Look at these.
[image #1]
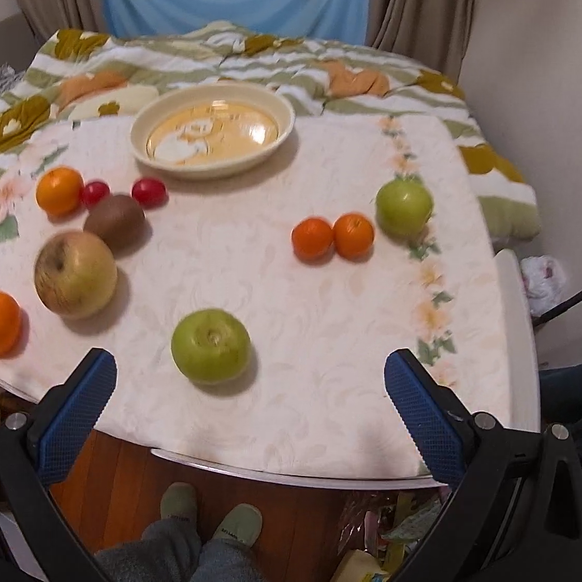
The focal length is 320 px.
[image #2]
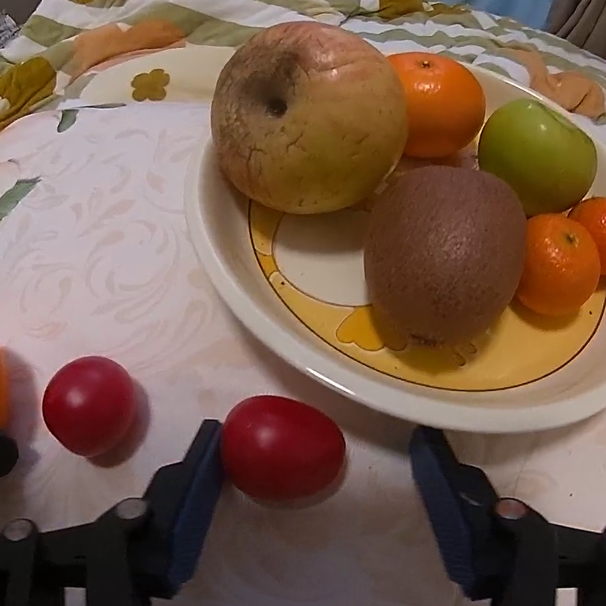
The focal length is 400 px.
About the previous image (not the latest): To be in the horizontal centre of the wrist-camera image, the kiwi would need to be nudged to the right.
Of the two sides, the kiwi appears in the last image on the right.
